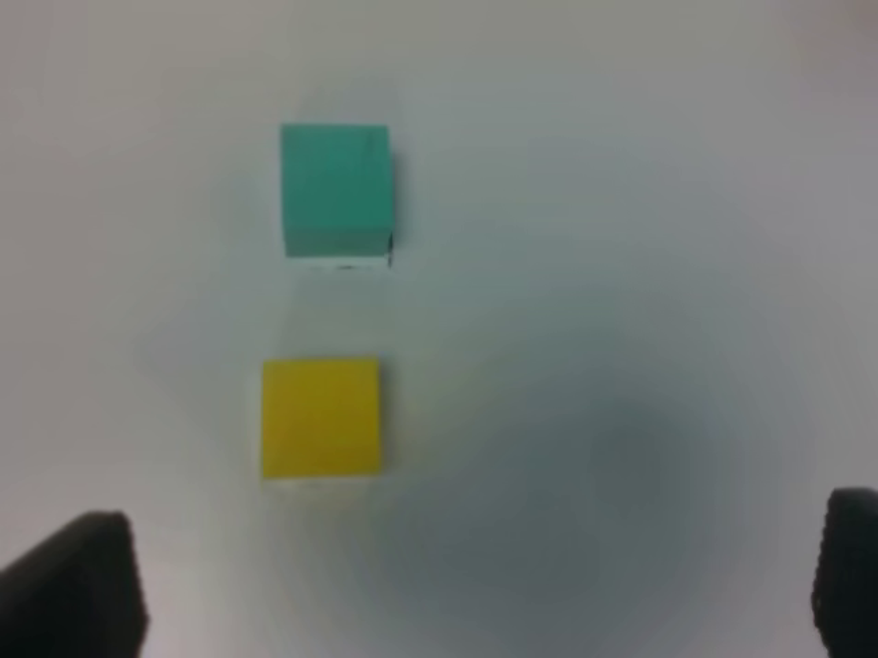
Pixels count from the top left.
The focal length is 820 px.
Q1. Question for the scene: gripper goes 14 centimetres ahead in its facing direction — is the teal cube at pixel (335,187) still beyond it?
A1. yes

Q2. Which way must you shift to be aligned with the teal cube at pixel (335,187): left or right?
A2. Going by the photo, left.

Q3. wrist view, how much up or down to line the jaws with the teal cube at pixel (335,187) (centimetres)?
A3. Around 0.9 centimetres up, I think.

